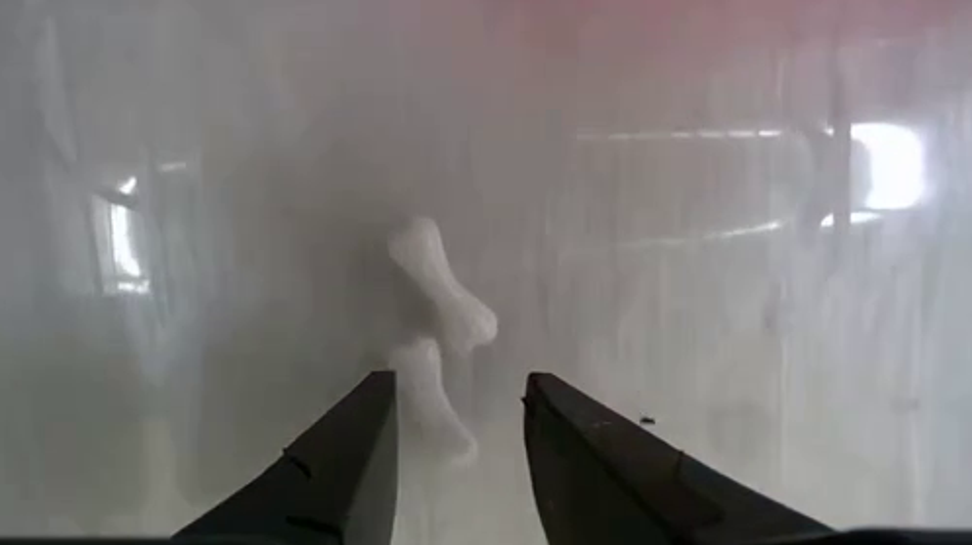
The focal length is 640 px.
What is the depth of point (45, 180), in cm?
10.2
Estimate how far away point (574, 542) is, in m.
0.086
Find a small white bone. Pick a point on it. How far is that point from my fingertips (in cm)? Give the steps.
Where the fingertips would meet: pixel (479, 410), depth ~ 10.9 cm
Small white bone: pixel (466, 317), depth ~ 12.0 cm
Ahead = object depth - fingertip depth = 12.0 - 10.9 = 1.1 cm
Right of the fingertips ~ -0.1 cm
Down from the fingertips ~ -1.6 cm
Total distance = sqrt(ahead**2 + right**2 + down**2) = sqrt(1.1**2 + (-0.1)**2 + (-1.6)**2) = 1.9 cm
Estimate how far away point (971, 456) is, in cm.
15.1
